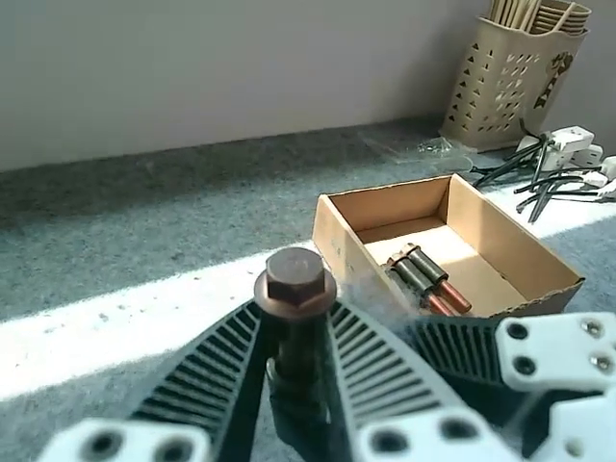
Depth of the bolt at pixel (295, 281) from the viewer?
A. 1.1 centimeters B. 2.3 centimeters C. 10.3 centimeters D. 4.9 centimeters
C
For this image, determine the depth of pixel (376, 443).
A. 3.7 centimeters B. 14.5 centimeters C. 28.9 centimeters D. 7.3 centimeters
D
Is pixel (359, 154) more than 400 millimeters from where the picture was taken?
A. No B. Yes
B
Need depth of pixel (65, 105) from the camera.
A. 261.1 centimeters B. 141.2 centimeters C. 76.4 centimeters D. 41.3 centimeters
D
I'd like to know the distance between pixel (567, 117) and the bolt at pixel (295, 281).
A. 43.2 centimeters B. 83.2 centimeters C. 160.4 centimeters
B
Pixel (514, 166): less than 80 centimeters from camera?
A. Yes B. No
A
